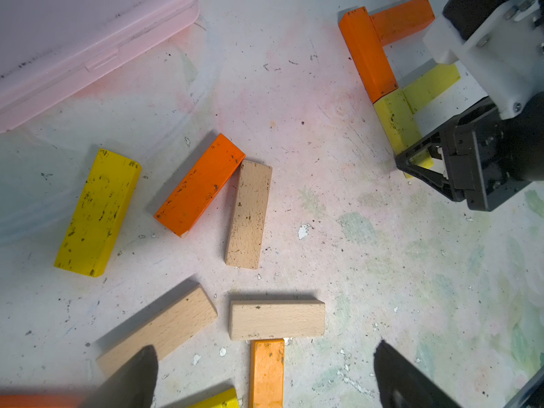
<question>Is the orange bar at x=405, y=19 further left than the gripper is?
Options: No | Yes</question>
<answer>No</answer>
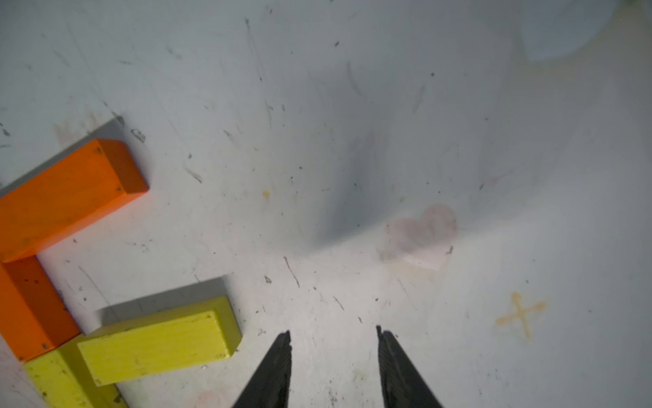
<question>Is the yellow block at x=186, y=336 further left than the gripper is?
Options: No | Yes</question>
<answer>Yes</answer>
